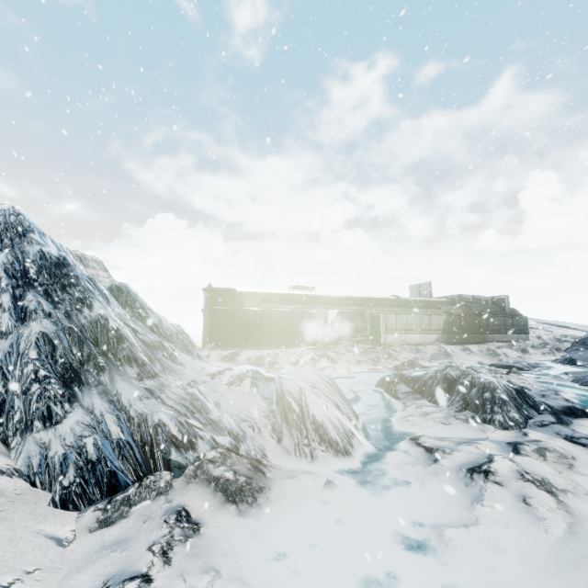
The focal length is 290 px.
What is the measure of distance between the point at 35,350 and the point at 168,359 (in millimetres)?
2830

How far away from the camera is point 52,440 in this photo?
420cm

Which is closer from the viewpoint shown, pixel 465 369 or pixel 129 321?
pixel 129 321

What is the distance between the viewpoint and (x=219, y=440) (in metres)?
4.89

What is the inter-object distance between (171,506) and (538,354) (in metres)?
30.0

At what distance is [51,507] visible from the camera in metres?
3.55

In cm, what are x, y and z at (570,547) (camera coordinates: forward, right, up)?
(326, 306, -280)

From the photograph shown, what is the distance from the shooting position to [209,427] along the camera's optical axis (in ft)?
17.4

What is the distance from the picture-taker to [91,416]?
4574 millimetres

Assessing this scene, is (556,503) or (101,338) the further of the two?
(101,338)

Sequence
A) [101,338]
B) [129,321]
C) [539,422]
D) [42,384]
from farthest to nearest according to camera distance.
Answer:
[129,321], [539,422], [101,338], [42,384]

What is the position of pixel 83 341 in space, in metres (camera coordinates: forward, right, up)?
(5.48, -3.93, -0.88)

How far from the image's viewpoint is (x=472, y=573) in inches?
118

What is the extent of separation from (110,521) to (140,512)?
306 mm

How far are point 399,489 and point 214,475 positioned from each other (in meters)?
2.84

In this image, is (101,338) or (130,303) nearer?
(101,338)

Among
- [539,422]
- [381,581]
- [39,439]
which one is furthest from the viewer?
[539,422]

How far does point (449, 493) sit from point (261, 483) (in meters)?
2.74

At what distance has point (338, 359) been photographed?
17.6 m

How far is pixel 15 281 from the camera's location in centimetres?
604

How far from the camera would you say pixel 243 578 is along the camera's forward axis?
113 inches

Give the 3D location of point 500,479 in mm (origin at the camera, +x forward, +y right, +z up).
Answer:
(4355, 3056, -2743)

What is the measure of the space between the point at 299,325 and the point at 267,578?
763 inches
